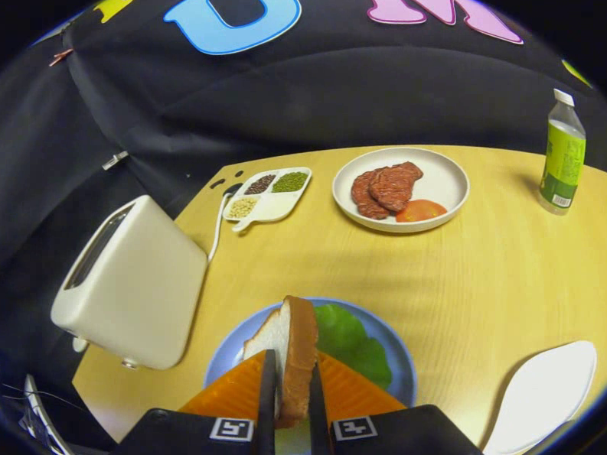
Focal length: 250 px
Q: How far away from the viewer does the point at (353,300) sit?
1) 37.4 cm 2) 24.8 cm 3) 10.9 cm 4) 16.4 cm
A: 2) 24.8 cm
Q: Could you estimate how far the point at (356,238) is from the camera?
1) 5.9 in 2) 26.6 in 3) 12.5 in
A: 3) 12.5 in
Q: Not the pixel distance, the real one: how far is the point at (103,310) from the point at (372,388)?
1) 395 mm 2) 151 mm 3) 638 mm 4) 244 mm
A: 4) 244 mm
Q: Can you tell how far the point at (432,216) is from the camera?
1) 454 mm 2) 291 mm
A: 2) 291 mm
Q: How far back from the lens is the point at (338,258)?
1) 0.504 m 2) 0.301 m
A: 2) 0.301 m
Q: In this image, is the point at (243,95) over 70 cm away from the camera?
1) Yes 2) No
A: 2) No
